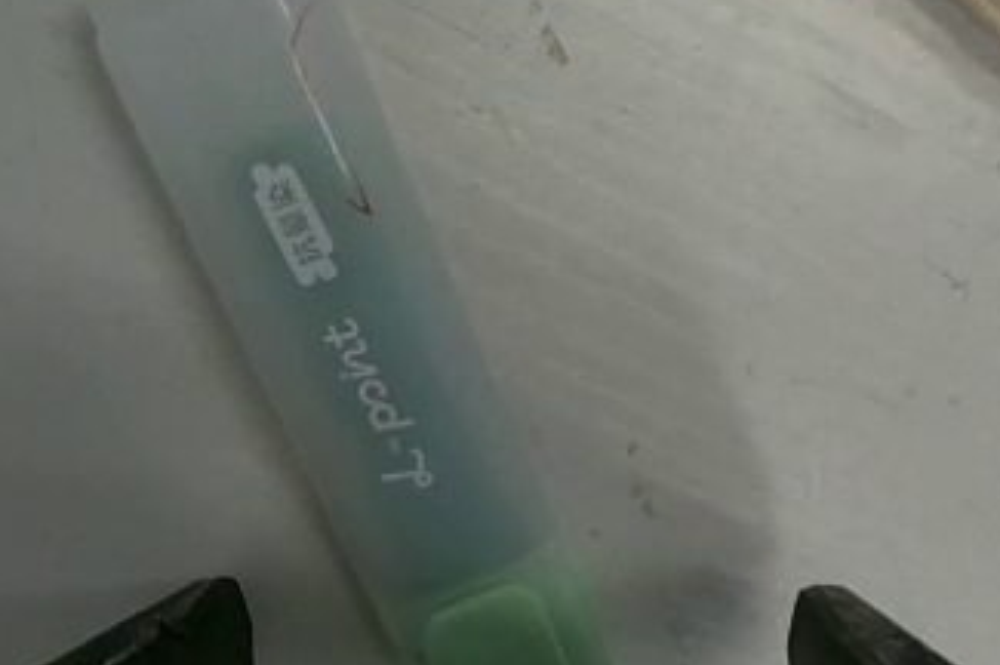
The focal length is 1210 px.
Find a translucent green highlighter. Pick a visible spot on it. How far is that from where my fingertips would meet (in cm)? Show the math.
Where the fingertips would meet: at (512, 597), depth ≈ 14.9 cm
Translucent green highlighter: at (232, 63), depth ≈ 12.7 cm
Forward = object depth - fingertip depth = 12.7 - 14.9 = -2.2 cm
Right of the fingertips ≈ -2.9 cm
Down from the fingertips ≈ -5.9 cm
Total distance = √(forward² + right² + down²) = √((-2.2)² + (-2.9)² + (-5.9)²) = 6.9 cm
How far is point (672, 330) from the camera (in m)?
0.147
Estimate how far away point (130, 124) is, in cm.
12.7
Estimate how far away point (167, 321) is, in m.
0.136
